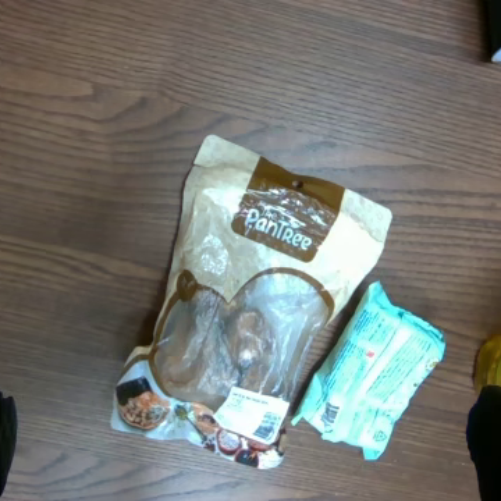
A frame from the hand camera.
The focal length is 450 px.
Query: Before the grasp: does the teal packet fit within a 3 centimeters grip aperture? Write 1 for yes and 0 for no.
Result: 0
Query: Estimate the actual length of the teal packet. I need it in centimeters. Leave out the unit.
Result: 11.6
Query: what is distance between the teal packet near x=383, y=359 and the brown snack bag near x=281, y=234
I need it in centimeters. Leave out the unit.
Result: 12.1
